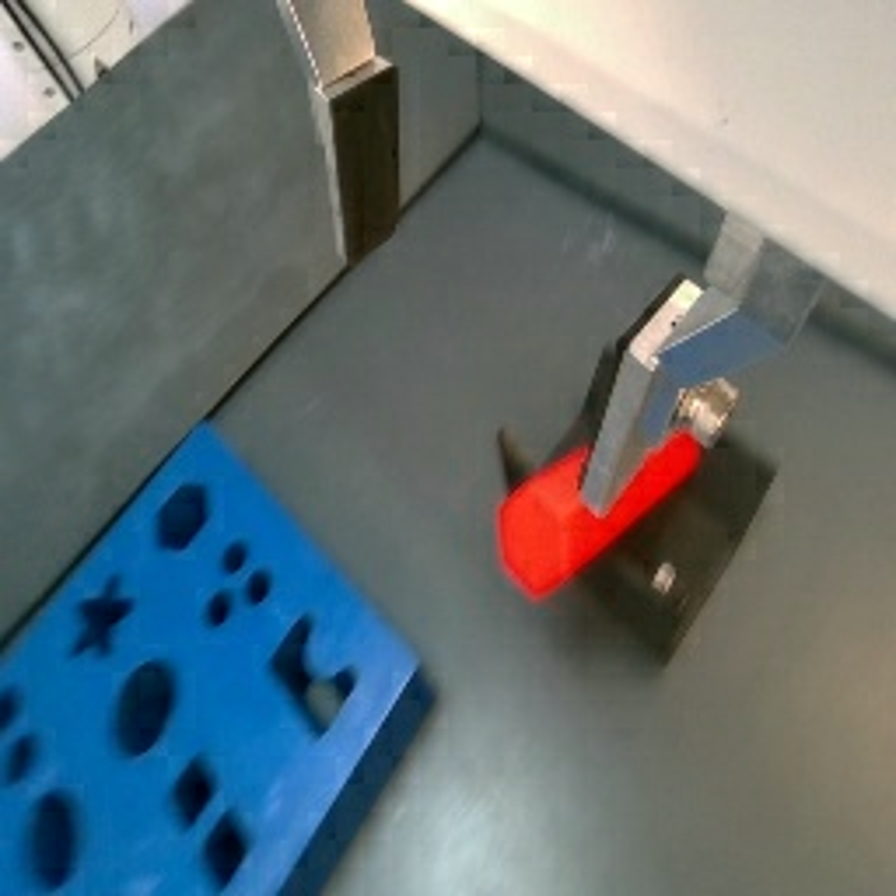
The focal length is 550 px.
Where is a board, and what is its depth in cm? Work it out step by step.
Position in the image: (197, 684)
Endpoints: (44, 609), (337, 859)
Size in the image = sqrt((337 - 44)**2 + (859 - 609)**2) = 385 px
True size ~ 24.1 cm
Distance = focal length * true size / size in the image = 550 * 24.1 / 385 = 34.4 cm
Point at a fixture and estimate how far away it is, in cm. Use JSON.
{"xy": [687, 551], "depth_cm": 33.4}
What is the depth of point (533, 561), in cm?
25.0
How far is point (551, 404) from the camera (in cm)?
40.8
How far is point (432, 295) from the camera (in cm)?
48.3
